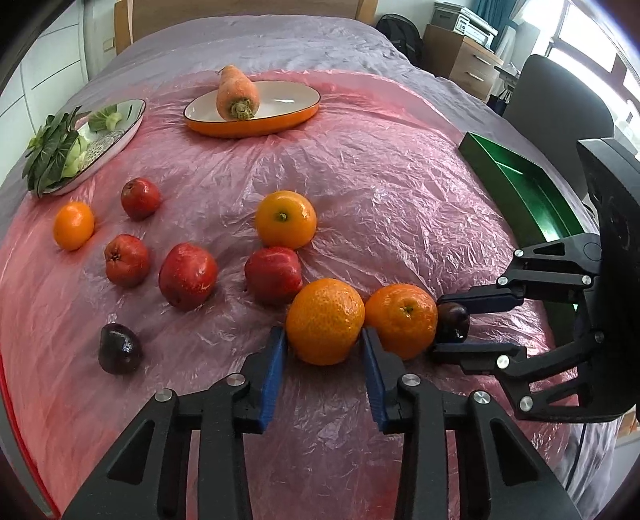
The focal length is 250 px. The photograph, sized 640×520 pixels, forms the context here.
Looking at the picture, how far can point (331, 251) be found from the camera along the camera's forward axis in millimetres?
145

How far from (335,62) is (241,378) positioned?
2.222ft

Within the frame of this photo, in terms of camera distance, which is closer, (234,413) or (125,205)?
(234,413)

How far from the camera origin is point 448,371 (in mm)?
121

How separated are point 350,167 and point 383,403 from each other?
168mm

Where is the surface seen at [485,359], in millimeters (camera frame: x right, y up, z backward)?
(86, -47, -102)

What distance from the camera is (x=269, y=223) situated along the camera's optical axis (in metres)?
0.132

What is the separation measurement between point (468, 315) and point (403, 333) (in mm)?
50

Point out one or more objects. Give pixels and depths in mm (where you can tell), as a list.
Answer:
- pink plastic sheet (399,193): 176 mm
- bed (281,39)
- dark chair (559,96)
- wooden headboard (249,11)
- orange (324,320): 105 mm
- bright window (587,35)

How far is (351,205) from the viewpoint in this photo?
0.163 metres

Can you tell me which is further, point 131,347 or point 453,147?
point 453,147

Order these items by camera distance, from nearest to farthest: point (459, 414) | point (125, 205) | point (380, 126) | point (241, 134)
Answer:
1. point (459, 414)
2. point (125, 205)
3. point (241, 134)
4. point (380, 126)

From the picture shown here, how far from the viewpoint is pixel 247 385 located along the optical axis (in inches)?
2.91

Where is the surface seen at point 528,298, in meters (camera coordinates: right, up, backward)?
(0.133, -0.018, -0.115)

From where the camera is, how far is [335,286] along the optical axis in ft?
0.375

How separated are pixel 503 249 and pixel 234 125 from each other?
10.76 inches

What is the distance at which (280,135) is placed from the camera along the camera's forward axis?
0.213 meters

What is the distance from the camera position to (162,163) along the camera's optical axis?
0.590 feet
